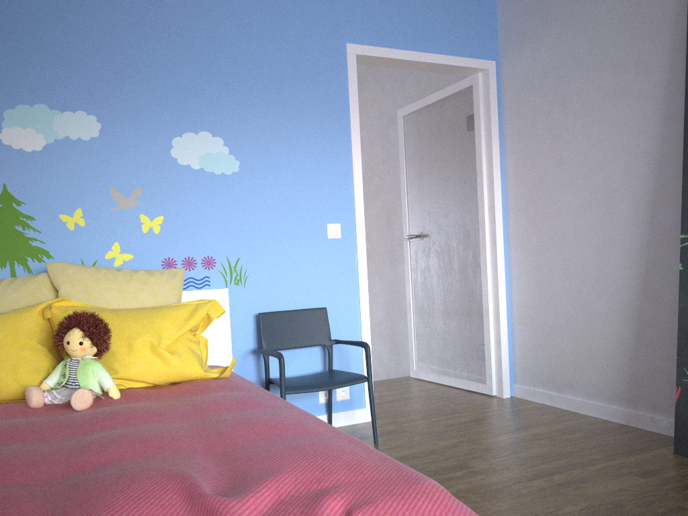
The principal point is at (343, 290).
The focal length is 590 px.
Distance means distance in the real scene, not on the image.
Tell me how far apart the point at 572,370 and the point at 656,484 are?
1.17 meters

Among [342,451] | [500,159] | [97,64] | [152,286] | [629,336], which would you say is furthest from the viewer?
[500,159]

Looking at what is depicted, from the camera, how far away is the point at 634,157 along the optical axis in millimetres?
2913

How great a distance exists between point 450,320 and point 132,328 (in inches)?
98.8

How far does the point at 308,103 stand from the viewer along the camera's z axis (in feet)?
10.6

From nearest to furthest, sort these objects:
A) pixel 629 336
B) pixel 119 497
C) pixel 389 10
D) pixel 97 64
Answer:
1. pixel 119 497
2. pixel 97 64
3. pixel 629 336
4. pixel 389 10

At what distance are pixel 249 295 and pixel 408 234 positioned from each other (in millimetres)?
1822

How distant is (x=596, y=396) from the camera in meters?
3.22

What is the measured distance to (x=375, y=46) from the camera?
11.1 feet

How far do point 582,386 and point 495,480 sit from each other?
120cm

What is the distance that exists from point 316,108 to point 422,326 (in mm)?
1923

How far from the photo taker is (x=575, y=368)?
3.34 meters

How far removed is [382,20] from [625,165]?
157cm

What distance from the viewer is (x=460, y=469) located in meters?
2.52

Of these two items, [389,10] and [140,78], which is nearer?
[140,78]

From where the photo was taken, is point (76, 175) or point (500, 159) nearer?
point (76, 175)

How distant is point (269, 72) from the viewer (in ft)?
10.3

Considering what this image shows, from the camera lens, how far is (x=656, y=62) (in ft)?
9.10

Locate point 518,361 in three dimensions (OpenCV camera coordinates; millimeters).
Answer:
(1106, 451, 3774)

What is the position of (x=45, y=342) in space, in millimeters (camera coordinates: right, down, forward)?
(-1092, 191, 2175)

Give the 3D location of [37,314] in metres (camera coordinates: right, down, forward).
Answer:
(-1.12, 0.09, 2.17)

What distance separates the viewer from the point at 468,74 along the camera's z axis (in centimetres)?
379

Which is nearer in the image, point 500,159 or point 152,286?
point 152,286
